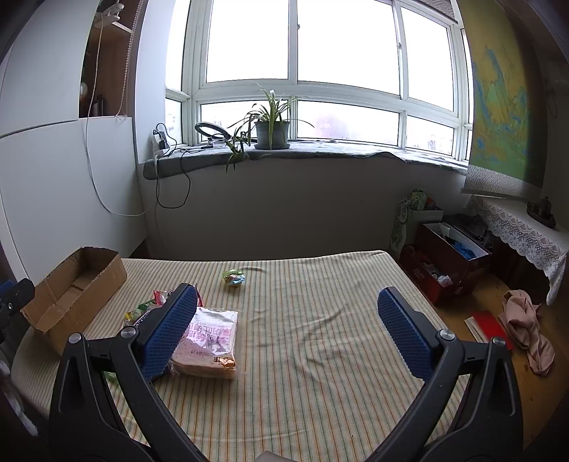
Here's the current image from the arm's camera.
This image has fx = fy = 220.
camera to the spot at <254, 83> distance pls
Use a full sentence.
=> The spot at <254, 83> appears at a camera distance of 1234mm.
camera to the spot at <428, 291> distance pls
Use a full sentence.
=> The spot at <428, 291> appears at a camera distance of 650mm.
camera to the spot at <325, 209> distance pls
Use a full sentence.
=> The spot at <325, 209> appears at a camera distance of 832mm.
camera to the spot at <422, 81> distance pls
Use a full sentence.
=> The spot at <422, 81> appears at a camera distance of 1280mm.
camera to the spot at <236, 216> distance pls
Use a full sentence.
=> The spot at <236, 216> appears at a camera distance of 807mm.
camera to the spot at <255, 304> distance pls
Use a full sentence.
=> The spot at <255, 304> appears at a camera distance of 349mm.
